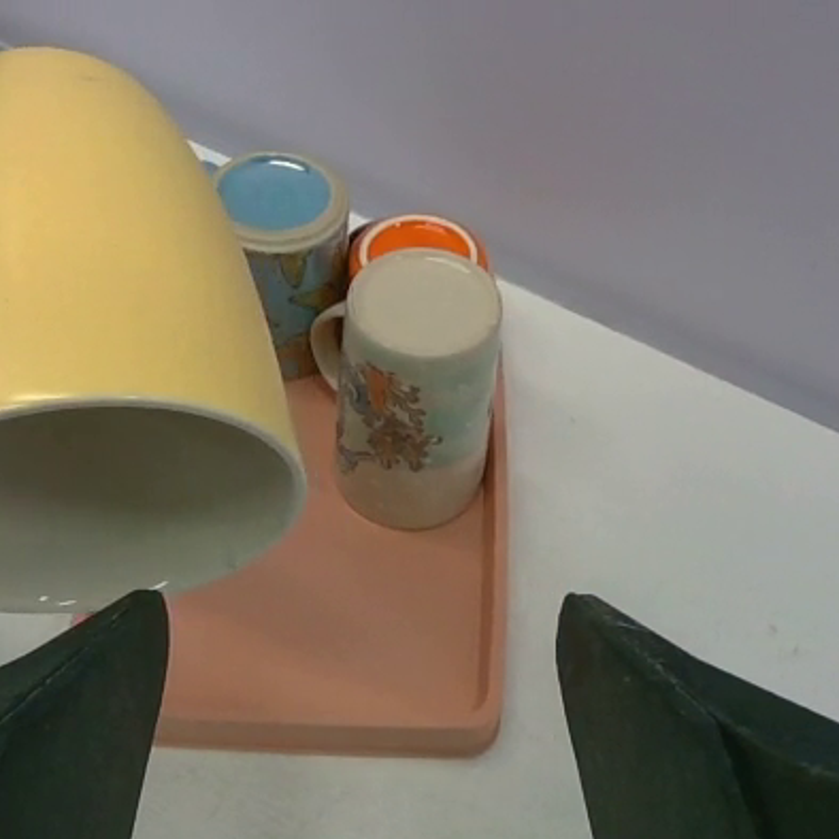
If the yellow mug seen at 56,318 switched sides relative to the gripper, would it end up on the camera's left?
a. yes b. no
b. no
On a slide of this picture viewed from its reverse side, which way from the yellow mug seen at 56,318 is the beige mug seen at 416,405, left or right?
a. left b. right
a. left
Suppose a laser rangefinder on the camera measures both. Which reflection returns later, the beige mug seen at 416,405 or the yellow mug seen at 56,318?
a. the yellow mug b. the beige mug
b. the beige mug
